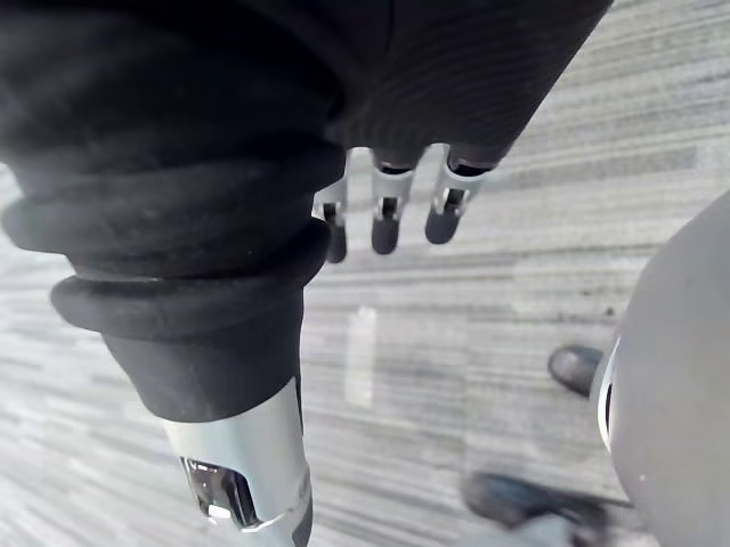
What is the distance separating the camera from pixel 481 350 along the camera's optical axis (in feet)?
1.912

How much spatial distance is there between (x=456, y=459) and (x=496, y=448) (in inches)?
2.78

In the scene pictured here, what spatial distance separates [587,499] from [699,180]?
478mm

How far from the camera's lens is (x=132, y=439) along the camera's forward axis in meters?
0.976

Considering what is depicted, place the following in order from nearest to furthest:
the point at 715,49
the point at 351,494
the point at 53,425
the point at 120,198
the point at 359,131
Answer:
the point at 120,198, the point at 359,131, the point at 715,49, the point at 351,494, the point at 53,425

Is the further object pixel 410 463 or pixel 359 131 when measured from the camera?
pixel 410 463

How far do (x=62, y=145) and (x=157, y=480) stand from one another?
1.144 metres

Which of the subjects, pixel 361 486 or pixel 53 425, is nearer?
pixel 361 486

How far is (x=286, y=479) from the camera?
0.241 ft

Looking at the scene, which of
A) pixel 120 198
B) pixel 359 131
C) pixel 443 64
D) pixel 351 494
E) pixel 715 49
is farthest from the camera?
pixel 351 494

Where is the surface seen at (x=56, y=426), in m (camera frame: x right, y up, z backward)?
(-1.032, -0.473, -1.166)

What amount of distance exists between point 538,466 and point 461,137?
0.599 metres

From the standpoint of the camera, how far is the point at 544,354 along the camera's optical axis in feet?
1.776

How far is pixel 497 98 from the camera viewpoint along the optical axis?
0.079 m

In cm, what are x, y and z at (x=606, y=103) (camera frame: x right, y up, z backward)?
(37.6, 28.3, -52.6)

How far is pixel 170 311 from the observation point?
5.1cm

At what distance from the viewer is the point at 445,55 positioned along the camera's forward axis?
0.062 m

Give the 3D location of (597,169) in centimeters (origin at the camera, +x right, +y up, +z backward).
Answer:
(36.1, 18.1, -52.5)

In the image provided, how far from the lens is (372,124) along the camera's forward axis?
3.31 inches

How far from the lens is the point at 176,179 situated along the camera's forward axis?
44mm

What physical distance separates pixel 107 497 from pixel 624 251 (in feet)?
4.630

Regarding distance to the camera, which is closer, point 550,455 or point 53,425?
point 550,455

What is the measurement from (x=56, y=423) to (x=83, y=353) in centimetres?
29.2
